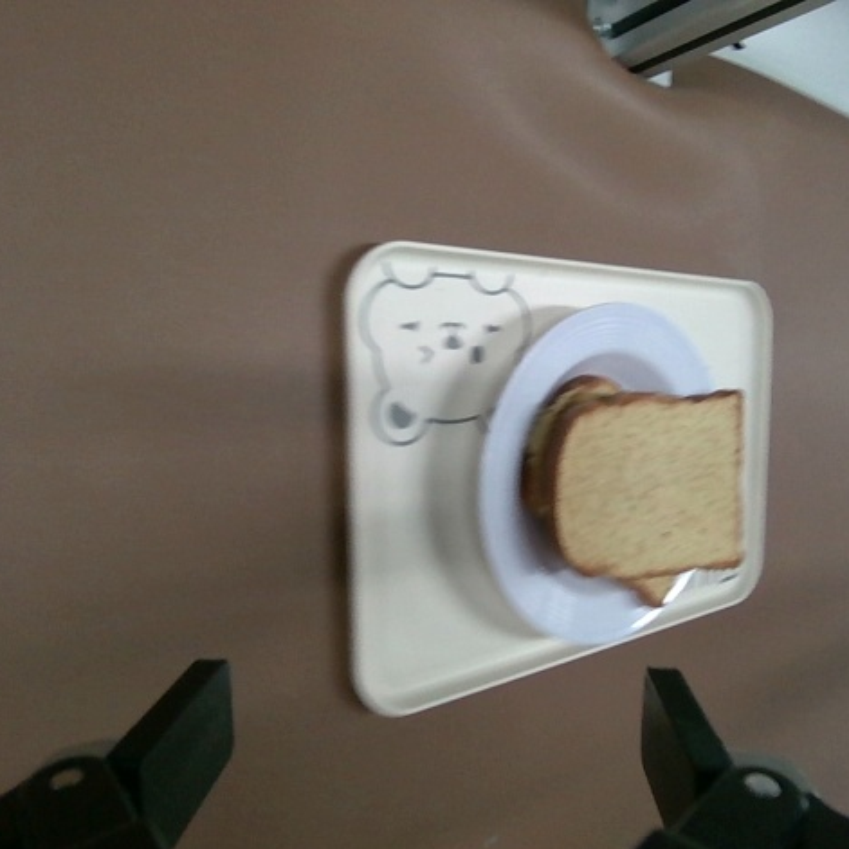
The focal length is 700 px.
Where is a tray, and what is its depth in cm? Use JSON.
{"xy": [444, 319], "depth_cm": 41.0}
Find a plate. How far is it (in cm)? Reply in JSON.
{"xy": [624, 343], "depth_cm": 47.3}
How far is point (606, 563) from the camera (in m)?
0.413
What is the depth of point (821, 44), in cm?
62.1
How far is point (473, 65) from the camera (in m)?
0.407
